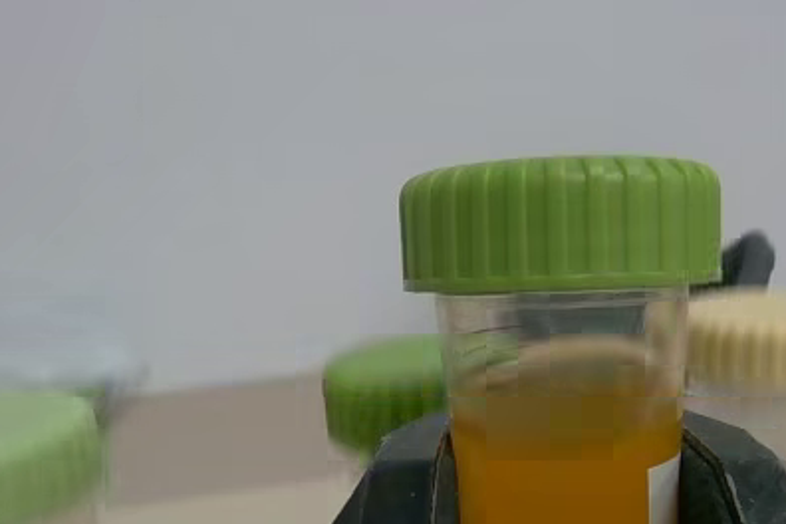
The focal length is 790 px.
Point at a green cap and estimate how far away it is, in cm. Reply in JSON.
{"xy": [546, 225], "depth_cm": 7.2}
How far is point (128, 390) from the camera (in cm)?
52.0
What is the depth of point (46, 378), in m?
0.505
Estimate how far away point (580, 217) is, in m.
0.071
